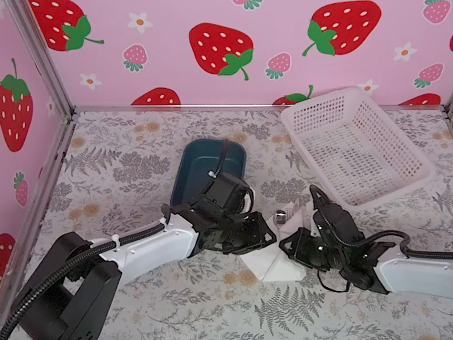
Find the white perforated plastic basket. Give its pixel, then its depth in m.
(359, 157), 1.123 m
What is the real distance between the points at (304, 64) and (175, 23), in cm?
37.9
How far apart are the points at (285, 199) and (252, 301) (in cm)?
27.3
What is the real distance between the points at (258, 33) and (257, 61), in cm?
9.7
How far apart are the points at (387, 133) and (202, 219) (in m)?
0.638
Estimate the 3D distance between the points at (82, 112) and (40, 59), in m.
0.202
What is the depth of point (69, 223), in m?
0.998
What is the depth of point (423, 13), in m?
1.048
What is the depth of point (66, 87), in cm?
122.4
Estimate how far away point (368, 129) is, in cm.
113.8
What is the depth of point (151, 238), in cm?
56.3
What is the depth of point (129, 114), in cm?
123.3
